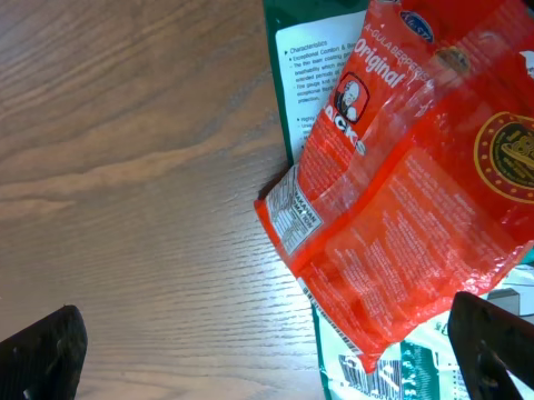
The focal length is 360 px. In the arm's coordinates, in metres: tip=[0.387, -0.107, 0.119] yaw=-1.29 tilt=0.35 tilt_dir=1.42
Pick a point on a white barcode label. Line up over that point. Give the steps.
White barcode label: pixel (295, 217)
Where the gripper would land: (308, 235)
Gap right in the image ≈ -0.008 m
Gap up in the image ≈ 0.005 m
Image right, in the arm's axes = (cos(yaw), sin(yaw)) = (cos(-1.29), sin(-1.29)) = (0.277, -0.961)
Image up, in the arm's axes = (-sin(yaw), cos(yaw)) = (0.961, 0.277)
Move = gap right · image right + gap up · image up = -0.008 · (0.277, -0.961) + 0.005 · (0.961, 0.277) = (0.003, 0.009) m
New position = tip + move = (0.387, -0.107) + (0.003, 0.009) = (0.390, -0.098) m
Distance to move = √(0.003² + 0.009²) = 0.009 m
Already lined up (within 0.02 m)? 0.009 < 0.02, so yes
